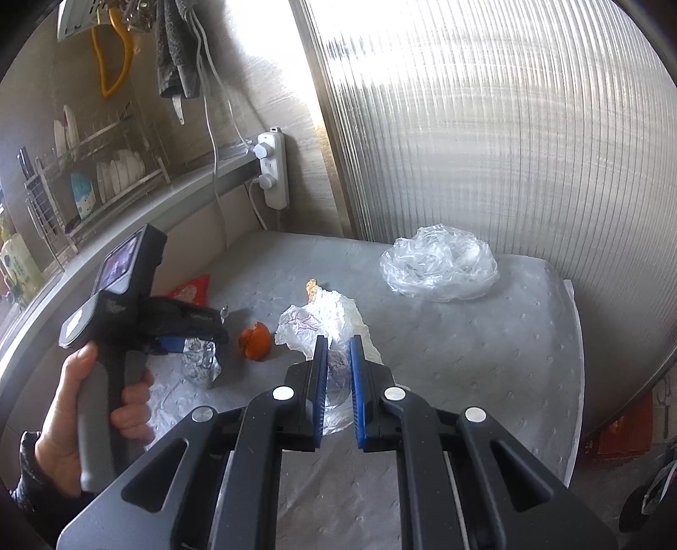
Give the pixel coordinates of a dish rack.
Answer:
[84, 185]

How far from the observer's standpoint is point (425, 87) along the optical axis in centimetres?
26.0

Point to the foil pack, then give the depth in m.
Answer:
(201,364), 0.246 m

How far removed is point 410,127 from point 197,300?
1.337ft

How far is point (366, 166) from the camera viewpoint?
385 millimetres

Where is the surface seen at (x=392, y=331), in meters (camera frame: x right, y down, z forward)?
(0.054, 0.052, 0.250)

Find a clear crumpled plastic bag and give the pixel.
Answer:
(439, 264)

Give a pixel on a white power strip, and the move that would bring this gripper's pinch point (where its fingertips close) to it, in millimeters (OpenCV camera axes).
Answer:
(275, 169), offset (-121, -247, 336)

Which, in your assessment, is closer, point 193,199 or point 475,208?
point 475,208

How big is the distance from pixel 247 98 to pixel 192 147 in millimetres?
296

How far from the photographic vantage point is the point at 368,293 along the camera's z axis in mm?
301

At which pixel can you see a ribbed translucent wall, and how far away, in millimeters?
(507, 126), 235 millimeters

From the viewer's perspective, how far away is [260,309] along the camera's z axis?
0.32 meters

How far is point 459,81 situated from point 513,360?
32.3 cm

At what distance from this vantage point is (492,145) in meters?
0.27

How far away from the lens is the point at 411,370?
8.30 inches

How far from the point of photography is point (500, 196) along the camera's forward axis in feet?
0.99

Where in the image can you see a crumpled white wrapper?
(313, 317)

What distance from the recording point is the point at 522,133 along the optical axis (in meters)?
0.23

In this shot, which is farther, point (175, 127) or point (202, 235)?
point (175, 127)

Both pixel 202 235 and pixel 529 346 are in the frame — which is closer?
pixel 529 346

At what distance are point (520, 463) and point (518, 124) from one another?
1.151 feet

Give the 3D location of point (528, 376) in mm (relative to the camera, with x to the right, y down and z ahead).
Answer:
(164, 85, 169)
